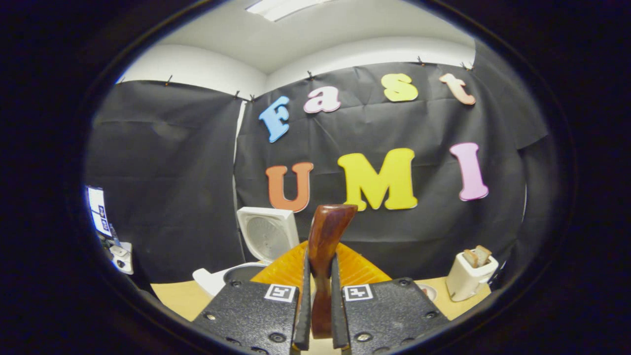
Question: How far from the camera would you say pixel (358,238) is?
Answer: 27.2in

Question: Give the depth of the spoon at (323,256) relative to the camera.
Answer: 3.9in

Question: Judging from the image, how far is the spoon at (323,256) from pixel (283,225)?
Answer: 12.6in

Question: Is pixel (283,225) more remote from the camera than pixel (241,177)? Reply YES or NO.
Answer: NO

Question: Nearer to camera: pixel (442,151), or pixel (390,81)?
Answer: pixel (442,151)

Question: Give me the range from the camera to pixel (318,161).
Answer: 31.8in

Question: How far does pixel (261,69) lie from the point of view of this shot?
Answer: 68.2in

